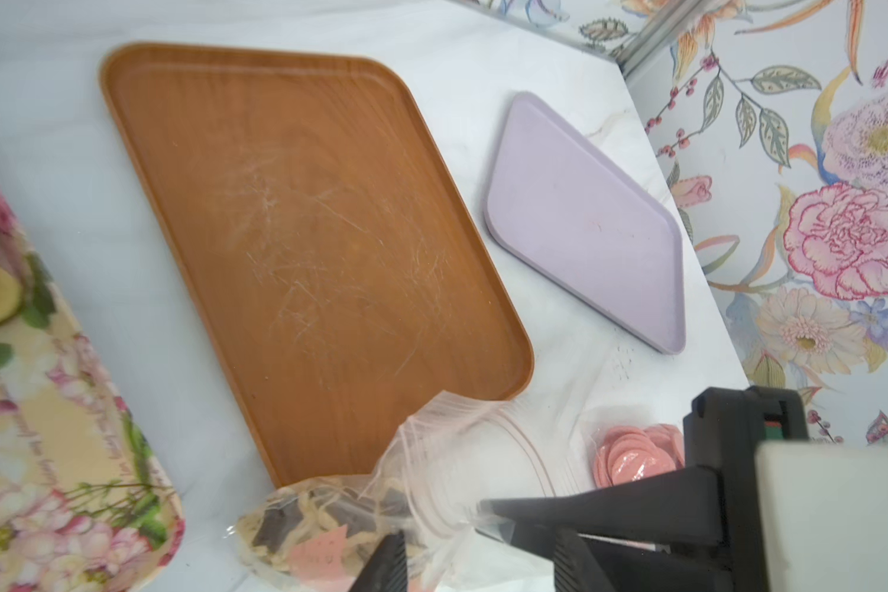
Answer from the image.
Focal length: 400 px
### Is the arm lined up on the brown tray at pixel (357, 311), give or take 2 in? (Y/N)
N.

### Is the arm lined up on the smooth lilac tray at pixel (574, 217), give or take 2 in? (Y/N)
N.

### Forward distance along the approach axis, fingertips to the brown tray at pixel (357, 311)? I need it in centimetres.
20

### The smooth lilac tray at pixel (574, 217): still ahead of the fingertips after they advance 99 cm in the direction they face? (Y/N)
N.

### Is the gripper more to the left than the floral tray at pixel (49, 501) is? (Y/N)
N.

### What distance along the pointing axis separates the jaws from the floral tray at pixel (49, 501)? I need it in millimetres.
67

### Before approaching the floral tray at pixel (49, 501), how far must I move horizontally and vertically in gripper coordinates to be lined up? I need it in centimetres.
20 left and 6 down

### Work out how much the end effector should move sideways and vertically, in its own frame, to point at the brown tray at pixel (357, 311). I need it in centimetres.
9 left and 3 down

